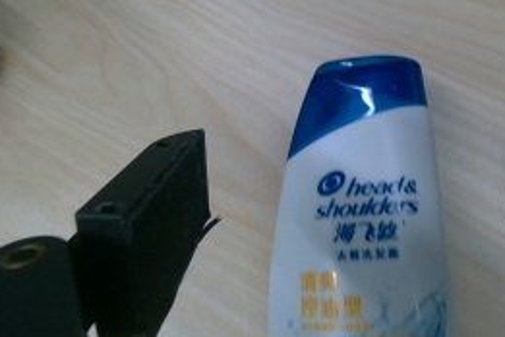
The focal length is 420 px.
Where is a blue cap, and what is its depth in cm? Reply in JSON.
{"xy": [362, 86], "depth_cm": 14.8}
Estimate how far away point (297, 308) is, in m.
0.13
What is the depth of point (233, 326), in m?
0.16
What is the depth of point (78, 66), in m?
0.20
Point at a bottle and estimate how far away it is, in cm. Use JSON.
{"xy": [360, 283], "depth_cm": 12.5}
